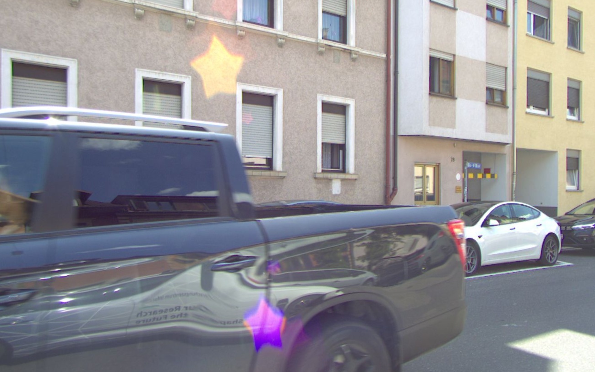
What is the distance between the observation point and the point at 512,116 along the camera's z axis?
17048 mm

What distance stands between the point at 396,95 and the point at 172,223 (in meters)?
12.2

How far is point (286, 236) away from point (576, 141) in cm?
2116

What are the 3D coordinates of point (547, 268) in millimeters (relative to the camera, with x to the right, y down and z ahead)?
(5135, 1642, 9813)

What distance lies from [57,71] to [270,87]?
4788mm

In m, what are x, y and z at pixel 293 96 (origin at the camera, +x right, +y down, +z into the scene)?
(-0.13, -2.16, 11.43)

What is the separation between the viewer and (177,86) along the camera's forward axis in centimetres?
977

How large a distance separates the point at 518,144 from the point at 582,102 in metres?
5.20

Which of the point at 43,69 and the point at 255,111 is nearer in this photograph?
the point at 43,69

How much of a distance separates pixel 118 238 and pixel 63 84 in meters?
7.21

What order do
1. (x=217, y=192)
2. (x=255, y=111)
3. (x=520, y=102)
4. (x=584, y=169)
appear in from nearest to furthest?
1. (x=217, y=192)
2. (x=255, y=111)
3. (x=520, y=102)
4. (x=584, y=169)

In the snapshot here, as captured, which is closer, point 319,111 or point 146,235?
point 146,235

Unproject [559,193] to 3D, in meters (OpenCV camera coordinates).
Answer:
(10.46, 0.29, 19.13)

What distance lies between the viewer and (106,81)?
880 cm

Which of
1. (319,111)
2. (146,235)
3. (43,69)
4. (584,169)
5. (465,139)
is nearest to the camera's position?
(146,235)

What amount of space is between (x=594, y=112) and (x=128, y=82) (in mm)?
20204

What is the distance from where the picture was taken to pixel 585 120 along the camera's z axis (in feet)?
66.8

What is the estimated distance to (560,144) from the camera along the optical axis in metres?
19.2

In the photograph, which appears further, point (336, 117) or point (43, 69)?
point (336, 117)

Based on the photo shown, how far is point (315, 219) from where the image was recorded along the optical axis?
2598 mm

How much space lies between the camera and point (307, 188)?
2658 mm

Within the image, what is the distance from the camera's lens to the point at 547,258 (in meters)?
10.6

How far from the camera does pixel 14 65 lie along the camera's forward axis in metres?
7.98
